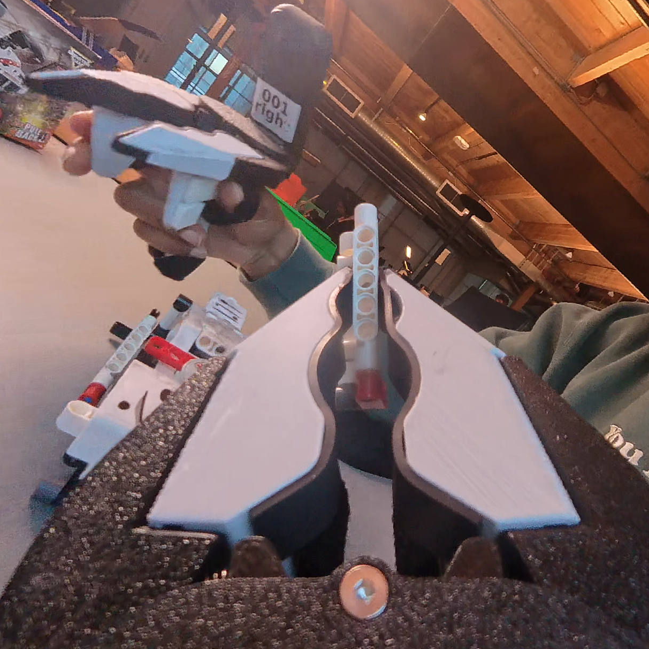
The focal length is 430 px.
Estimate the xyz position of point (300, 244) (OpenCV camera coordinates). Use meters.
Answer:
(-0.017, -0.074, 0.393)

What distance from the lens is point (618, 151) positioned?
3753mm

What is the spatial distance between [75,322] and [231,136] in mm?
165

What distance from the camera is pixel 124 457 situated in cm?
7.8

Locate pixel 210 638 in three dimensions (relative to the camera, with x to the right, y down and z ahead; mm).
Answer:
(-12, 35, 50)

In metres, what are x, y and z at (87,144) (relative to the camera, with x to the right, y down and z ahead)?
(-0.132, -0.104, 0.263)

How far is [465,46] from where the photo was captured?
12.186ft

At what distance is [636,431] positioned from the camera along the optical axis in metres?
0.278

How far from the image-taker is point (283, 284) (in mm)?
402

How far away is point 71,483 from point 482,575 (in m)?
0.203

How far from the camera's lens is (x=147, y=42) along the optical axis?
452.4cm

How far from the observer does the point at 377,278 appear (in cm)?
12.8

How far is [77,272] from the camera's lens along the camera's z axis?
1.256ft

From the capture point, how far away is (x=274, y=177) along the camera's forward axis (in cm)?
28.2
